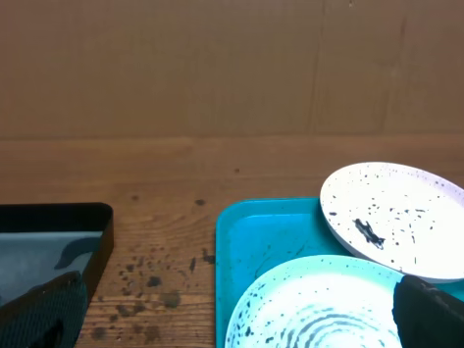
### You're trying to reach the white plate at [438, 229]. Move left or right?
In the photo, the white plate at [438, 229] is found to the right of the gripper.

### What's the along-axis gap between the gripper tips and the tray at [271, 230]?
Moving straight along its axis, the tool tip reaches the level of the tray at [271, 230] after 23.2 centimeters.

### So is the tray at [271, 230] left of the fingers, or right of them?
The tray at [271, 230] is positioned to the gripper's right.

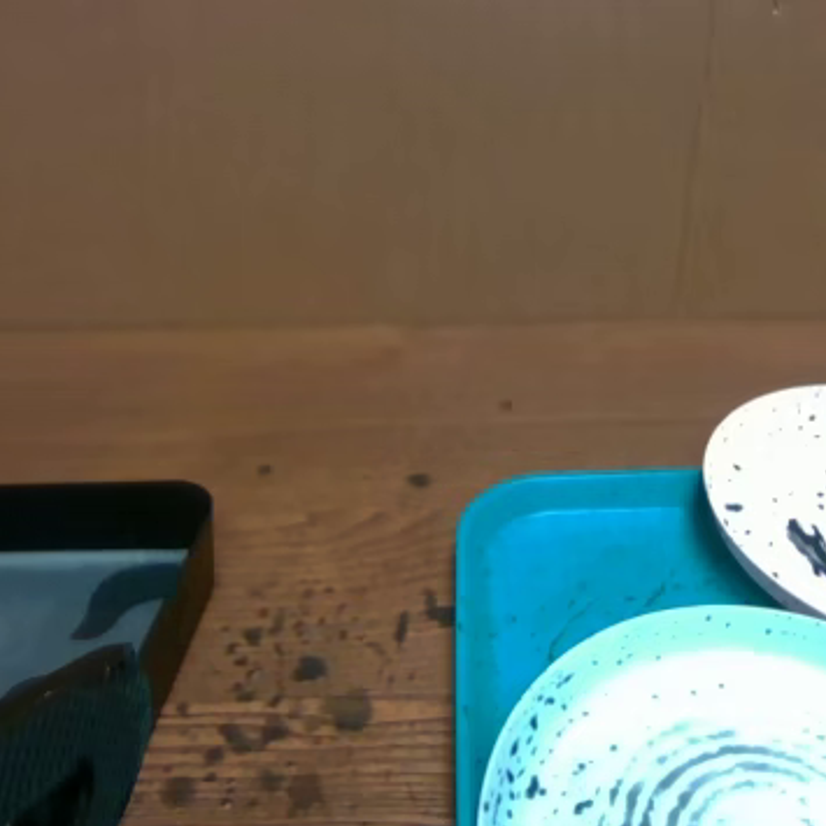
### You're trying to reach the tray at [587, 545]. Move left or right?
In the photo, the tray at [587, 545] is found to the right of the gripper.

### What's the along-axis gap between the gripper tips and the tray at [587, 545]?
Moving straight along its axis, the tool tip reaches the level of the tray at [587, 545] after 23.4 centimeters.

